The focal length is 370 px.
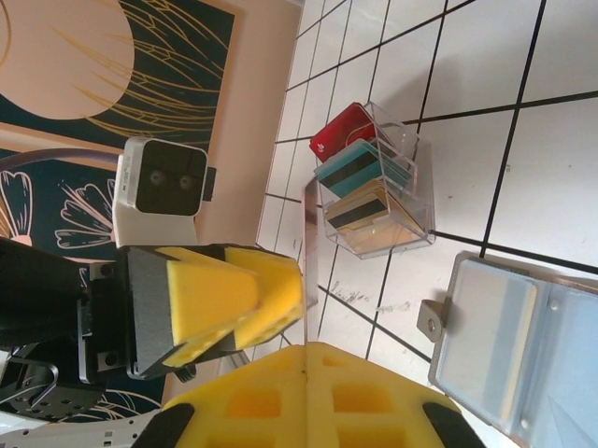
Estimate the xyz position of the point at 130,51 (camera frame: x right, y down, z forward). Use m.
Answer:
(-0.306, -0.320, 0.664)

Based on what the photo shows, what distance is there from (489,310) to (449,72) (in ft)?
0.67

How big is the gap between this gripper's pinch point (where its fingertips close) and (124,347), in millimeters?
131

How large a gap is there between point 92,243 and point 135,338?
59.9 cm

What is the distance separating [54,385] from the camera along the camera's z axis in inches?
9.92

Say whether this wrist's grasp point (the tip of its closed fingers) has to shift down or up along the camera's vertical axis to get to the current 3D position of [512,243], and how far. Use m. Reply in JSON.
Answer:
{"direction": "up", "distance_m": 0.024}

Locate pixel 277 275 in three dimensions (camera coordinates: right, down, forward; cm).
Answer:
(-1.0, 2.3, 17.7)

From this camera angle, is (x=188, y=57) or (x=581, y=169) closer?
(x=581, y=169)

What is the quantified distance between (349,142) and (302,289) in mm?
205

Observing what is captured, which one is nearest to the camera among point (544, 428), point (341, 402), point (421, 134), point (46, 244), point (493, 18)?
point (341, 402)

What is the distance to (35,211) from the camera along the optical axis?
2.093 ft

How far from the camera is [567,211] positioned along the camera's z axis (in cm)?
21.6

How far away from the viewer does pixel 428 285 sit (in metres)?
0.31

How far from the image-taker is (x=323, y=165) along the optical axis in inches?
14.24

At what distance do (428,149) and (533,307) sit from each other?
16.4 centimetres

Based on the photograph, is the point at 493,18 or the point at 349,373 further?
the point at 493,18

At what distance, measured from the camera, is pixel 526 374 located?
21.6cm

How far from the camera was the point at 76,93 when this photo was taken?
64.2 cm

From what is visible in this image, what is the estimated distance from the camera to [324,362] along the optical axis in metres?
0.08

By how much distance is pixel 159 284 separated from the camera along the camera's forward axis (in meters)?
0.15

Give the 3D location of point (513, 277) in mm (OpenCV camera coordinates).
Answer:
(137, 32, 233)

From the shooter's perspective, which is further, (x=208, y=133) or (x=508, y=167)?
(x=208, y=133)

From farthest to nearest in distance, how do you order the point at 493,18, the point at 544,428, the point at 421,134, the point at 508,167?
the point at 421,134
the point at 493,18
the point at 508,167
the point at 544,428

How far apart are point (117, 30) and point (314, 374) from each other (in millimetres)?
766

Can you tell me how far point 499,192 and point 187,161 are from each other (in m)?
0.21

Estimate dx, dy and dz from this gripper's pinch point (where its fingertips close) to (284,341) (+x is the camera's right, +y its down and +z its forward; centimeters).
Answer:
(-2.3, 13.2, 44.9)

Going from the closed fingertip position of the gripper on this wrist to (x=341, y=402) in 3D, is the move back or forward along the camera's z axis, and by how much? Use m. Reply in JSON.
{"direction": "back", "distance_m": 0.020}
